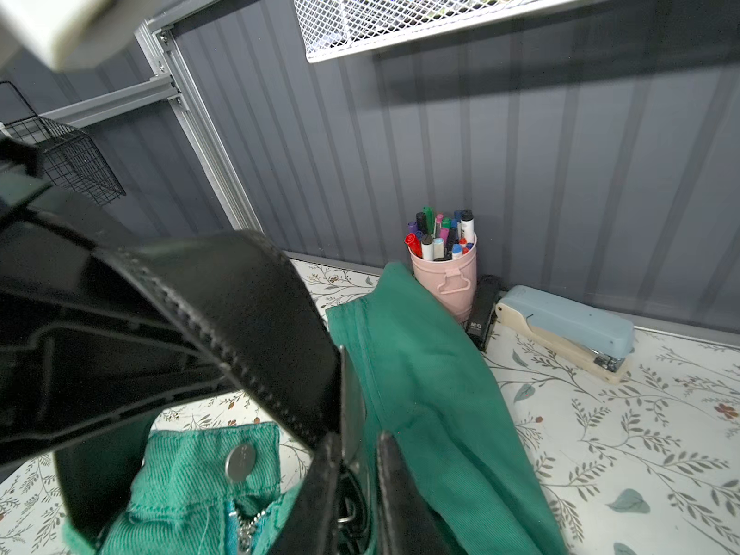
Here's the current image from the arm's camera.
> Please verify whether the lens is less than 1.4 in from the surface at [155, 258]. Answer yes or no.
No
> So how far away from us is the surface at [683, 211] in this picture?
Approximately 13.7 in
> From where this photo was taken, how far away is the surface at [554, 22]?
Approximately 12.1 in
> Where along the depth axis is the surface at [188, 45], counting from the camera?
Approximately 21.8 in
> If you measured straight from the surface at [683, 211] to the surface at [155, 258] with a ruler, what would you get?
Approximately 19.0 in
